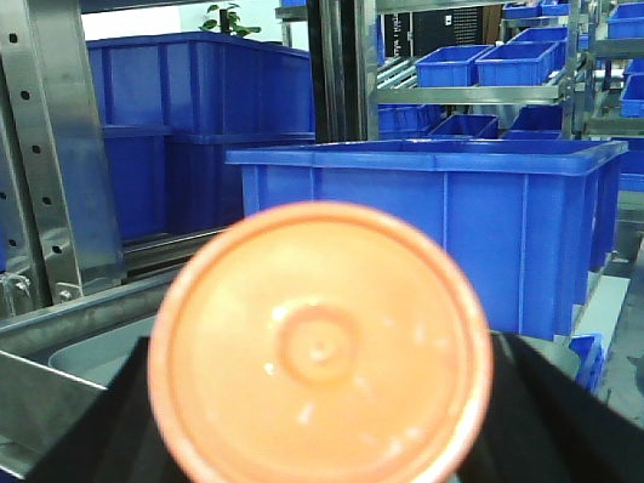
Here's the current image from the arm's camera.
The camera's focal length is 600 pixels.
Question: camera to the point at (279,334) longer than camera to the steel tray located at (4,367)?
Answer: nope

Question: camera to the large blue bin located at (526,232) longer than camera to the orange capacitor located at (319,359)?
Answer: yep

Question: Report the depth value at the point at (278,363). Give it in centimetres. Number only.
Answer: 9.3

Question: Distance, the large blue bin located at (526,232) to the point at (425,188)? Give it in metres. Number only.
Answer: 0.096

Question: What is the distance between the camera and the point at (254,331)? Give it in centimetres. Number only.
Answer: 9.5

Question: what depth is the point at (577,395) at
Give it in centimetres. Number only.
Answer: 9.5

